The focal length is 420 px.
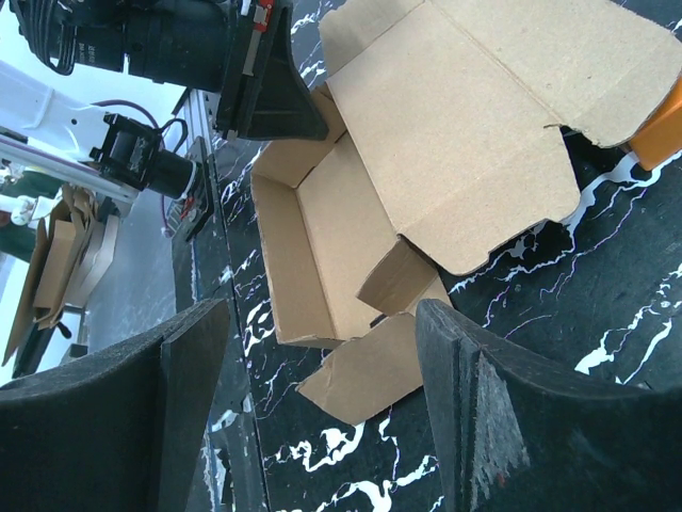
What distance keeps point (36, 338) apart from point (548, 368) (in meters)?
1.417

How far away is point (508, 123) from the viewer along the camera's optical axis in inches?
8.05

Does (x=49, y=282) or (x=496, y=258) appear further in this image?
(x=49, y=282)

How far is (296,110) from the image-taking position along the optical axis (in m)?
0.322

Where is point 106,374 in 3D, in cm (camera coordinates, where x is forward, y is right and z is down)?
(7.9, -4.5, 2.2)

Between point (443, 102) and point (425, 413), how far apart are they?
6.84 inches

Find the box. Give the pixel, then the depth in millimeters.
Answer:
(426,140), 232 millimeters

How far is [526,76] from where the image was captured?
21.1 centimetres

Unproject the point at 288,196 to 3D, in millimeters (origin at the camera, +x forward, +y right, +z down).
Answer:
(379, -48, -57)

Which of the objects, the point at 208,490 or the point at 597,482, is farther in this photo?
the point at 208,490

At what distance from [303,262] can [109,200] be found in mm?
873

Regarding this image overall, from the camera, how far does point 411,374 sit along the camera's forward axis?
0.759 ft

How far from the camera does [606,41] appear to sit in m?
0.186

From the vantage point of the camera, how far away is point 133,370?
0.292 feet

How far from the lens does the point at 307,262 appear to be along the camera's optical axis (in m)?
0.333

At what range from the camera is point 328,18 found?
32.6 cm

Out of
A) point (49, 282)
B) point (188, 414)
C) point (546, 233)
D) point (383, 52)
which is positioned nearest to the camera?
point (188, 414)

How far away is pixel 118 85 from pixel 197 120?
7.88 inches
